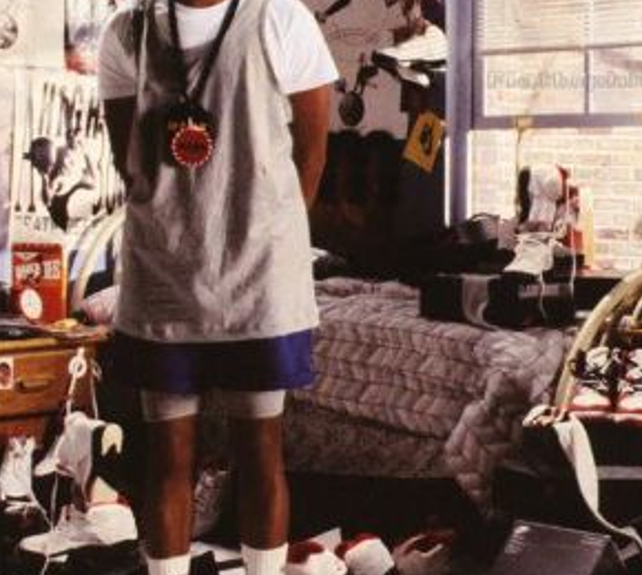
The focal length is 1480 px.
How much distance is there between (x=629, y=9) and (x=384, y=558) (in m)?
2.81

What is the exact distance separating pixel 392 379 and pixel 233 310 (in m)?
1.75

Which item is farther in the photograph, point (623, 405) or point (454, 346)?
point (454, 346)

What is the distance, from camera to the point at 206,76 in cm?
290

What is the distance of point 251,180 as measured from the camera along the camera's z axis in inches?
114

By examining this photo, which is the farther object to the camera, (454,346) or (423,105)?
(423,105)

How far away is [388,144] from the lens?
610cm

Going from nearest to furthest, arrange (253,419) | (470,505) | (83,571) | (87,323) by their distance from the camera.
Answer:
(253,419), (83,571), (470,505), (87,323)

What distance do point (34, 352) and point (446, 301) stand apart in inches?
54.0

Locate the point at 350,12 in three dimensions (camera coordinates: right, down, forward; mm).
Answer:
(124, -1153, 6164)

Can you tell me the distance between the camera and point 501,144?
19.6 ft

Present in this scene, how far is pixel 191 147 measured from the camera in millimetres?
2869

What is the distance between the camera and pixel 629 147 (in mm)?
5571

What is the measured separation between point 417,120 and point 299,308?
318cm

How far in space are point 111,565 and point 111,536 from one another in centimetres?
12

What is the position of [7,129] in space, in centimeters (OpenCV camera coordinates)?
(-117, -59, 543)

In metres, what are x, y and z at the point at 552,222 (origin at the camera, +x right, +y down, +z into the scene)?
(0.77, -0.22, 4.97)

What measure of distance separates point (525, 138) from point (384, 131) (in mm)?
601

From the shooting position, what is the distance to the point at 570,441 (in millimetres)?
3457

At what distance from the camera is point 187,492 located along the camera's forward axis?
3.09 metres

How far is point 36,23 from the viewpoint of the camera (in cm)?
551

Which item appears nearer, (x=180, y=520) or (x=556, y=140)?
(x=180, y=520)

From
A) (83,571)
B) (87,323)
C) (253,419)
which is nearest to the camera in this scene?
(253,419)
